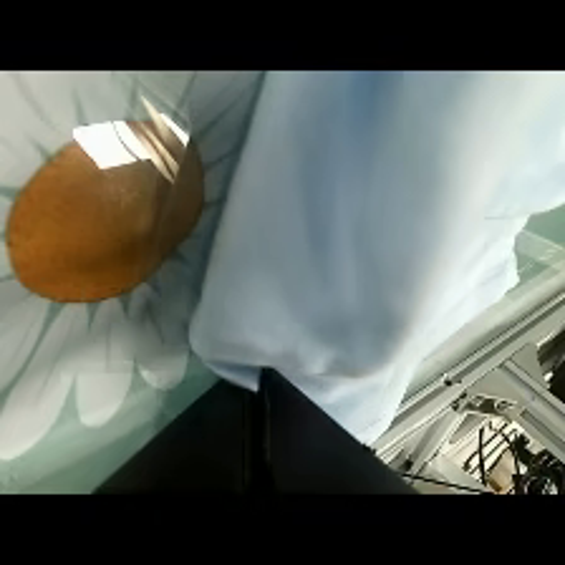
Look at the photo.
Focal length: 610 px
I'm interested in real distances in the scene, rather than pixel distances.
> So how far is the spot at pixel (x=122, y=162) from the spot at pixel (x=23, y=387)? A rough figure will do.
0.06 metres
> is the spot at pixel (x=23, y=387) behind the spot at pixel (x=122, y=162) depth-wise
Yes
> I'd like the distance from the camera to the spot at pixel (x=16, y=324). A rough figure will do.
0.12 metres
